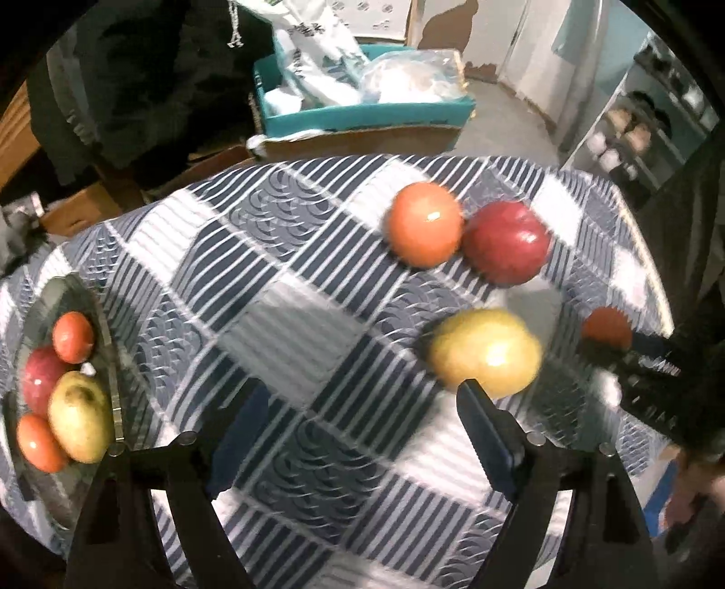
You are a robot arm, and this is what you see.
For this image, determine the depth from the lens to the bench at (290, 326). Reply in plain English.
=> That's 18.5 cm.
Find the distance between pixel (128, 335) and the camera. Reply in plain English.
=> It's roughly 17.2 cm from the lens.
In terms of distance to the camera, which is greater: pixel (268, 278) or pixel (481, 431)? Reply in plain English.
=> Farther: pixel (268, 278)
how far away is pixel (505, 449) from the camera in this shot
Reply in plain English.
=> Approximately 6.6 cm.
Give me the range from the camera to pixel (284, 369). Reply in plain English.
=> Approximately 17.3 cm.
